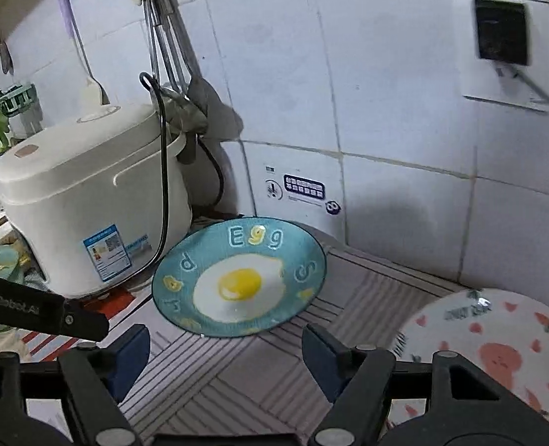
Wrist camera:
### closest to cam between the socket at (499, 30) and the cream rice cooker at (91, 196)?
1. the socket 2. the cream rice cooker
1

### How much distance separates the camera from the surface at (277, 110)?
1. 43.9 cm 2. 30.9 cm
1

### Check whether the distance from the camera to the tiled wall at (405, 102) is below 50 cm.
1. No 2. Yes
2

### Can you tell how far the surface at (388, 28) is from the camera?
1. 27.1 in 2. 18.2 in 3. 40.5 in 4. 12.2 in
4

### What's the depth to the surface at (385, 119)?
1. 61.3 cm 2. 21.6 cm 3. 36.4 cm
3

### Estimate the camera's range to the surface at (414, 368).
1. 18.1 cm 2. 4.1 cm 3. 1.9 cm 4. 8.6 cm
4

